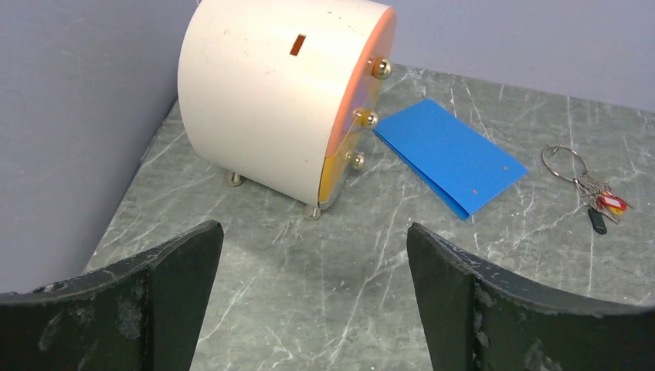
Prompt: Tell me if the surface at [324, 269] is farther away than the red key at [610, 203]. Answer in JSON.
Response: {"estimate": false}

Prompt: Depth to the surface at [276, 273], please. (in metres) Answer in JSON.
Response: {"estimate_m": 0.423}

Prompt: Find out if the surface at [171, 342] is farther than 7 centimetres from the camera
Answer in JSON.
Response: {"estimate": true}

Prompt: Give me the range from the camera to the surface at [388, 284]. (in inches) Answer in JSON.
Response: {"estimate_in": 17.0}

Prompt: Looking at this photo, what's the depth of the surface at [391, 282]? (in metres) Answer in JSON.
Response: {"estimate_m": 0.435}

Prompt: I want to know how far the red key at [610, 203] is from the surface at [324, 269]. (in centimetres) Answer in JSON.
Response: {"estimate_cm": 50.5}

